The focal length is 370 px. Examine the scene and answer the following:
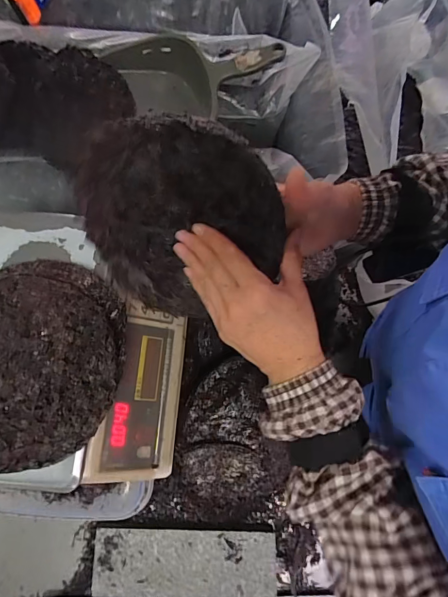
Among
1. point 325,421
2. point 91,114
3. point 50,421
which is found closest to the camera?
point 325,421

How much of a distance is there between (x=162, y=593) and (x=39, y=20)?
3.396 feet

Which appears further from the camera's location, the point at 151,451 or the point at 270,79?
the point at 270,79

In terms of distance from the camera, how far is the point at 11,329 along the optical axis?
0.395 meters

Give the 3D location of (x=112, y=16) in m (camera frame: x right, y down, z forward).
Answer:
(-0.221, -0.562, 0.728)

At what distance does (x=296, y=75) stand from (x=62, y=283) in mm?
507

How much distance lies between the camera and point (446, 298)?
0.798 ft

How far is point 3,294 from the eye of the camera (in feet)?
1.312

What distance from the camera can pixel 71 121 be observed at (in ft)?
1.960

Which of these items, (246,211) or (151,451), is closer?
(246,211)

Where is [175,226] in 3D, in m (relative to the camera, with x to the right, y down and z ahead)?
(-0.045, -0.067, 0.342)

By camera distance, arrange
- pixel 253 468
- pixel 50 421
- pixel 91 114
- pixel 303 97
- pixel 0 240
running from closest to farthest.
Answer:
pixel 50 421
pixel 0 240
pixel 253 468
pixel 91 114
pixel 303 97

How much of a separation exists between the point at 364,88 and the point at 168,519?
2.791ft

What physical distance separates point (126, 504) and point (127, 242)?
0.375m

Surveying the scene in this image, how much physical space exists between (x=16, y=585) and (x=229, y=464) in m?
0.452

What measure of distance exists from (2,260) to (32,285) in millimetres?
100

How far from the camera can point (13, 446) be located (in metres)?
0.369

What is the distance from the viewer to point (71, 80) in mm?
598

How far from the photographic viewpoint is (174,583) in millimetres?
602

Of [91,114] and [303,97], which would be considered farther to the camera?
[303,97]

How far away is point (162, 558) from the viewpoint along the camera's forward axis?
61.0 cm

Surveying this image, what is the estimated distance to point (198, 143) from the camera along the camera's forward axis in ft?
0.927

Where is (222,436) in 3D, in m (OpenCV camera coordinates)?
(-0.002, 0.199, 0.537)
